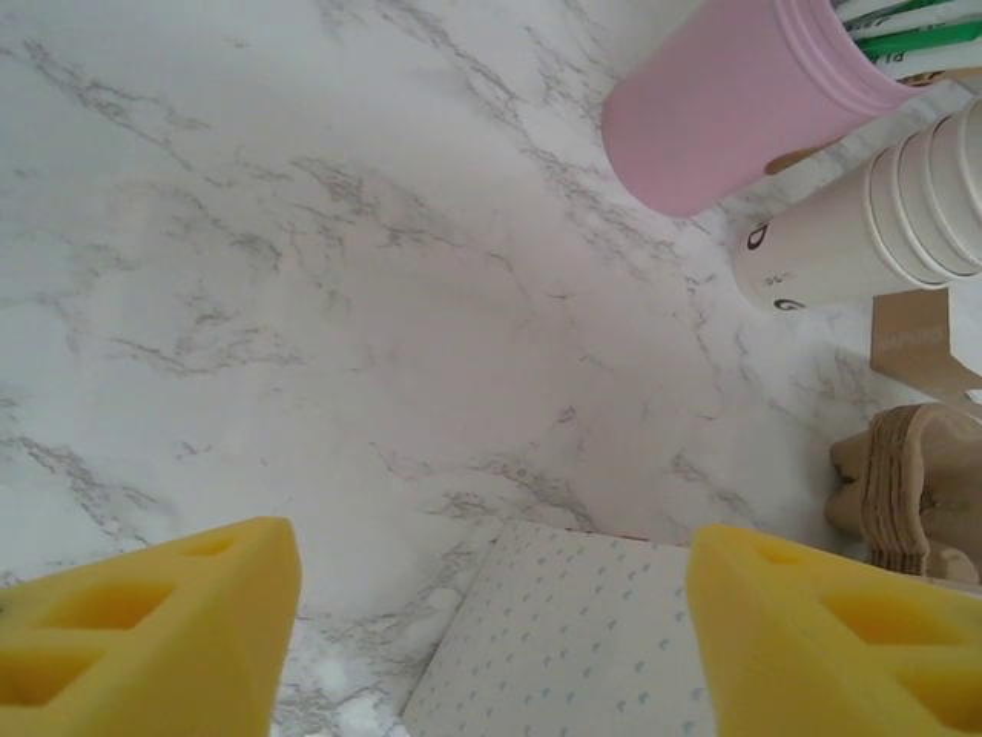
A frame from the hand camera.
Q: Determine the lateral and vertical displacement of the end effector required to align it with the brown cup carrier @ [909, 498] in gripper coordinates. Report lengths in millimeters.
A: Move the gripper 246 mm to the right and 167 mm down.
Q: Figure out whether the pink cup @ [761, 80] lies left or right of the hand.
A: Right, that's it.
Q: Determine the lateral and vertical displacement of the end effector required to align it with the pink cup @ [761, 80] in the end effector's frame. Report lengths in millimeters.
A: To center the pink cup @ [761, 80] on the tool axis, the gripper moves 130 mm to the right and 53 mm up.
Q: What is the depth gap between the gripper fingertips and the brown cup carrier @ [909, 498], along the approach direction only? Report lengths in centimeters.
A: Something like 20.6 cm.
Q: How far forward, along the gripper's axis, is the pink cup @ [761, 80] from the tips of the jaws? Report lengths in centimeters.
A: Looks like 26.1 cm.
